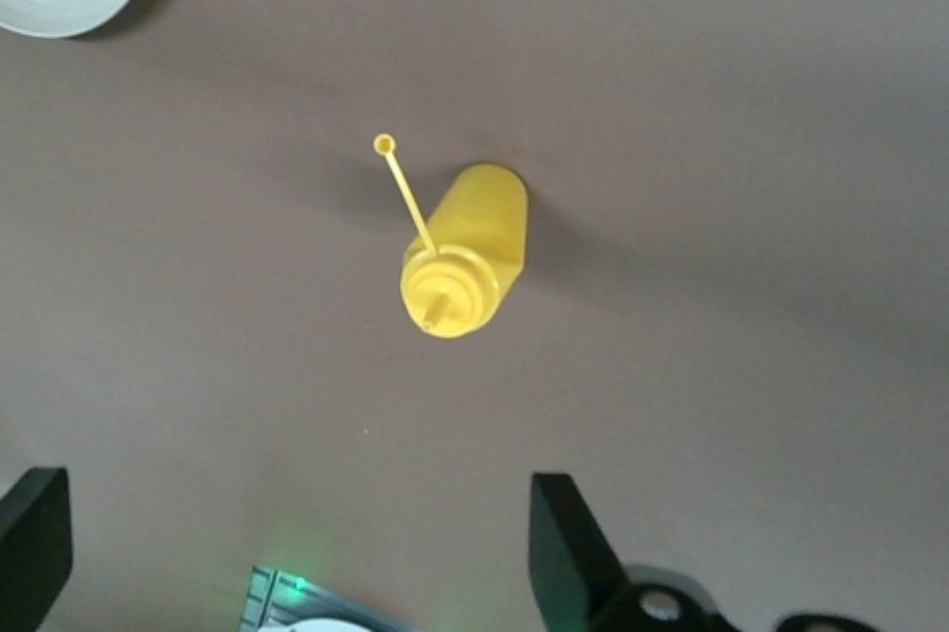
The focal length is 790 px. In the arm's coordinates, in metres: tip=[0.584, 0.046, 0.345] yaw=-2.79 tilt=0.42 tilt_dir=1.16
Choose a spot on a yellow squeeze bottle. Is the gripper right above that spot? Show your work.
Yellow squeeze bottle: pixel (464, 261)
Where the gripper would land: (503, 80)
Gap right in the image ≈ 0.000 m
Gap up in the image ≈ -0.056 m
Image right, in the arm's axes = (cos(yaw), sin(yaw)) = (cos(-2.79), sin(-2.79)) = (-0.939, -0.344)
Image up, in the arm's axes = (-sin(yaw), cos(yaw)) = (0.344, -0.939)
Move = gap right × image right + gap up × image up = 0.000 × (-0.939, -0.344) + (-0.056) × (0.344, -0.939) = (-0.019, 0.053) m
Goal = tip + move = (0.584, 0.046) + (-0.019, 0.053) = (0.565, 0.099) m
Length of the move = √((-0.019)² + 0.053²) = 0.056 m
Lined up (within 0.02 m)? 0.056 ≥ 0.02, so no
